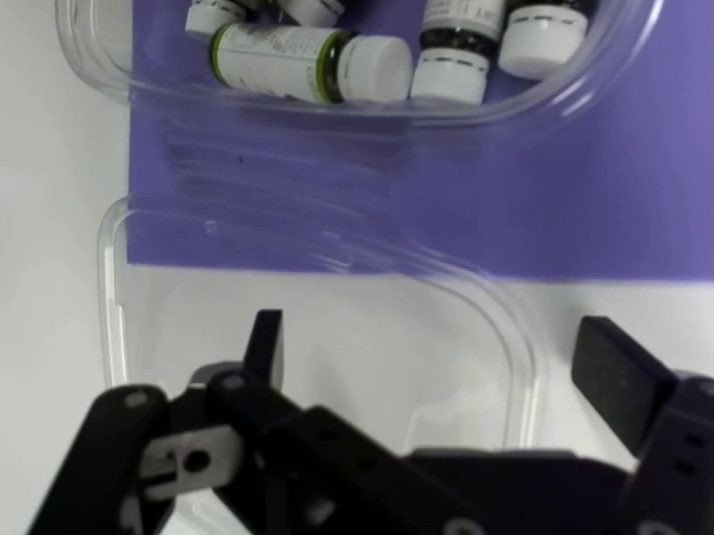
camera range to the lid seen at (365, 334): 20.3 cm
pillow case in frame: NO
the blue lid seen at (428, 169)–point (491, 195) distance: not in view
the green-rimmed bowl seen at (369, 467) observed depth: no green-rimmed bowl visible
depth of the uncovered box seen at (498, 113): 17.8 cm
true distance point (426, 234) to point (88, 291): 18.2 cm
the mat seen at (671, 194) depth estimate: 15.9 cm
